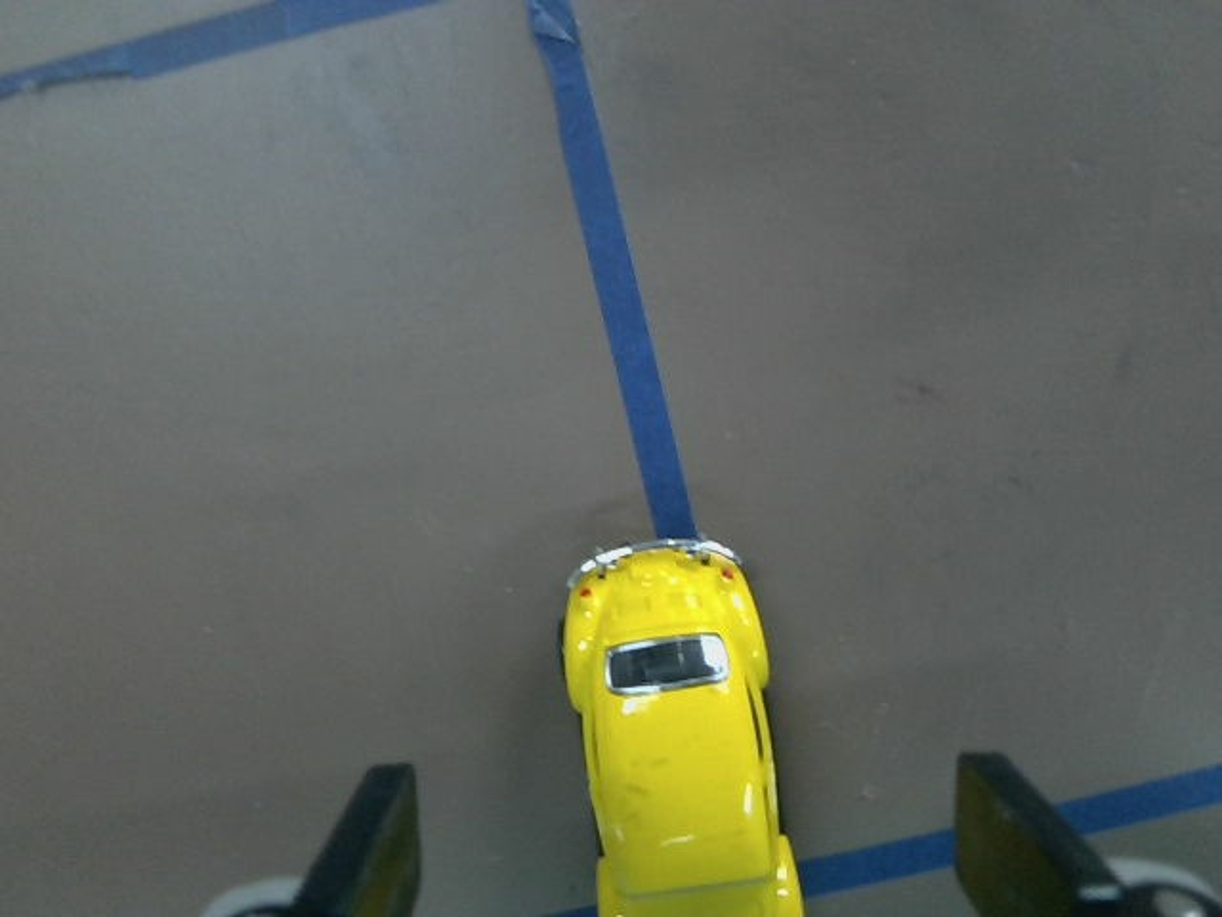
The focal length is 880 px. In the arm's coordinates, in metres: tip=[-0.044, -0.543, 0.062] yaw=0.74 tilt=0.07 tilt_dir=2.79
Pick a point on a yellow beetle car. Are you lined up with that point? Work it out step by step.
Yellow beetle car: at (663, 654)
Where the gripper would land: (677, 737)
Error right in the picture ≈ -0.002 m
Error up in the picture ≈ 0.015 m
Picture right, in the arm's axes = (cos(yaw), sin(yaw)) = (cos(0.74), sin(0.74)) = (0.738, 0.674)
Picture up, in the arm's axes = (-sin(yaw), cos(yaw)) = (-0.674, 0.738)
Move = error right × picture right + error up × picture up = -0.002 × (0.738, 0.674) + 0.015 × (-0.674, 0.738) = (-0.012, 0.010) m
Goal = tip + move = (-0.044, -0.543) + (-0.012, 0.010) = (-0.056, -0.533) m
Distance to move = √((-0.012)² + 0.010²) = 0.016 m
Lined up (within 0.02 m)? 0.016 < 0.02, so yes
